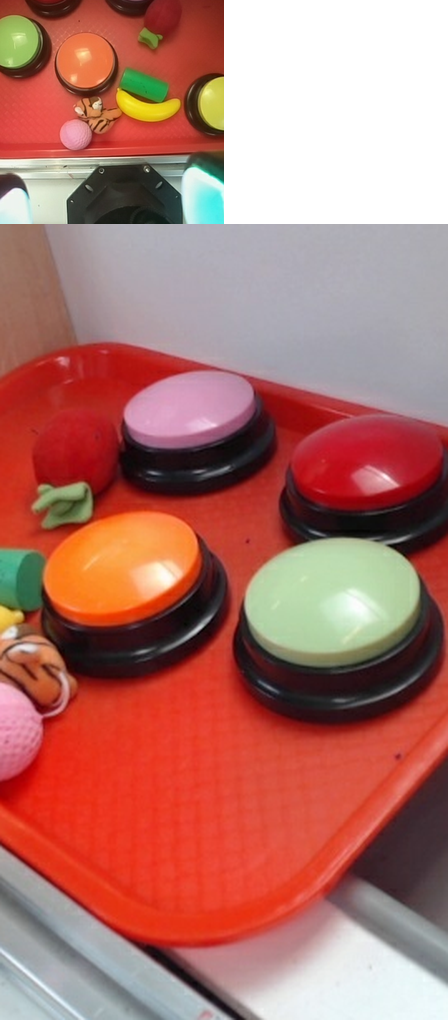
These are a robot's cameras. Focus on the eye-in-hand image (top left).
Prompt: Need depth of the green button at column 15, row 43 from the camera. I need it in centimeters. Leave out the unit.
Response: 26.1

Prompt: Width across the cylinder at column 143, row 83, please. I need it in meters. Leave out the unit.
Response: 0.030

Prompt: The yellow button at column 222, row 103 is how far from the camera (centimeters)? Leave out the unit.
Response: 25.9

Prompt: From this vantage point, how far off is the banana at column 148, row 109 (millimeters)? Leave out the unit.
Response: 269

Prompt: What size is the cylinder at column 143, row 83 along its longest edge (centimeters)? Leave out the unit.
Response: 6.3

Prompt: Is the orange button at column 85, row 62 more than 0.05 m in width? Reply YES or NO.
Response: YES

